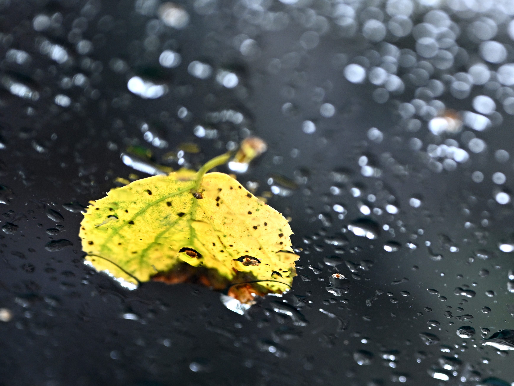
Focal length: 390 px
**Question:** Give the depth of the leaf stem at pixel <211, 166> relative to the camera.
**Answer:** 0.058 m

**Question:** How far is the yellow leaf at pixel <190, 234> to the leaf stem at pixel <211, 166>?
**Answer:** 0.017 m

**Question:** Looking at this photo, what's the depth of the yellow leaf at pixel <190, 234>?
**Answer:** 0.070 m

